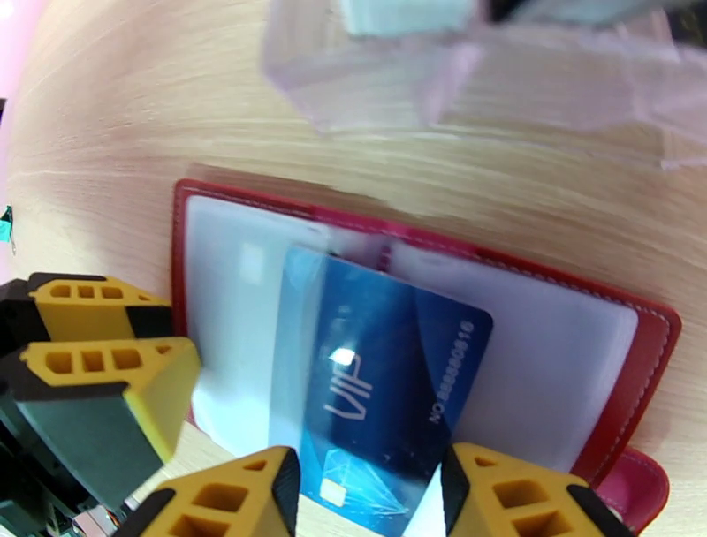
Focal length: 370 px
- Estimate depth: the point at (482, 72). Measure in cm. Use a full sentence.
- The distance from the camera to the point at (482, 72) is 7.5 cm.
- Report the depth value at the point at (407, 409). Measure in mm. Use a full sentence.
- Looking through the camera, the point at (407, 409) is about 88 mm away.
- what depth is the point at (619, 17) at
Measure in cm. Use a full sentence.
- The camera is separated from the point at (619, 17) by 5.6 cm.
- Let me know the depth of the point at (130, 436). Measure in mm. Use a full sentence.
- The z-distance from the camera to the point at (130, 436) is 83 mm.
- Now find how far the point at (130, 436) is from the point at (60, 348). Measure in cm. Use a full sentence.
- Measured point to point, the point at (60, 348) and the point at (130, 436) are 3.4 cm apart.
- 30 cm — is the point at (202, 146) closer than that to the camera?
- Yep.
